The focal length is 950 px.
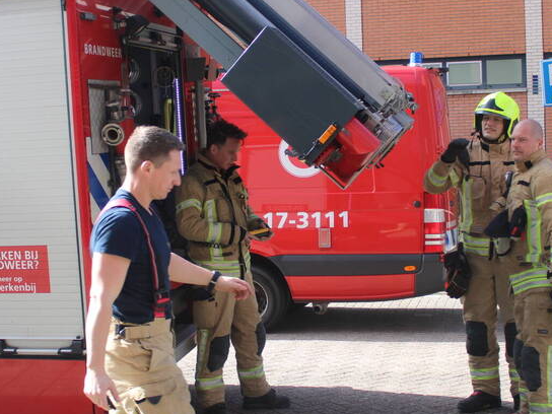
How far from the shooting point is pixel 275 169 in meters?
8.87

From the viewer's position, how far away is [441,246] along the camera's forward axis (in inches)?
339

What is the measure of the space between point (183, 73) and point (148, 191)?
252 cm

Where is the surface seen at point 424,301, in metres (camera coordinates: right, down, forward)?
(1.74, 1.11, 11.12)

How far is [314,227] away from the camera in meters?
8.85

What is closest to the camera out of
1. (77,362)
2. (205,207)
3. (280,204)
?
(77,362)

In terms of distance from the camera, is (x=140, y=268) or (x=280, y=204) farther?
(x=280, y=204)

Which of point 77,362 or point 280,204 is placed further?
point 280,204

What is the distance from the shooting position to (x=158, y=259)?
3.86 m

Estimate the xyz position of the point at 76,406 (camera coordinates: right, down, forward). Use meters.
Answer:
(-1.04, 1.04, 4.91)

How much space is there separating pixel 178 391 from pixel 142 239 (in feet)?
2.04

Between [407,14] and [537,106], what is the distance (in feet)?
11.0

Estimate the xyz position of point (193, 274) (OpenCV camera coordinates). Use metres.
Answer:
(-0.37, 0.30, 4.20)

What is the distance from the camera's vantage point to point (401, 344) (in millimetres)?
8733

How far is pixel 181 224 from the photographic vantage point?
599 cm

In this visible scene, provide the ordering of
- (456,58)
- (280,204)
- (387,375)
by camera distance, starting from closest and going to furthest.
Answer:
1. (387,375)
2. (280,204)
3. (456,58)

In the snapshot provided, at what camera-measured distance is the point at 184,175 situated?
6.16m

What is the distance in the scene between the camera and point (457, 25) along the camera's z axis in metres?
20.2

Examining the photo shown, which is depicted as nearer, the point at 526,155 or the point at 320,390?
the point at 526,155

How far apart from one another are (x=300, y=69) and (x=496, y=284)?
2.28 meters

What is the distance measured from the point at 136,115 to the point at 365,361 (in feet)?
11.5

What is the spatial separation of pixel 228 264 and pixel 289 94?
1.85m

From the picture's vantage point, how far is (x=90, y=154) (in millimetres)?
4823
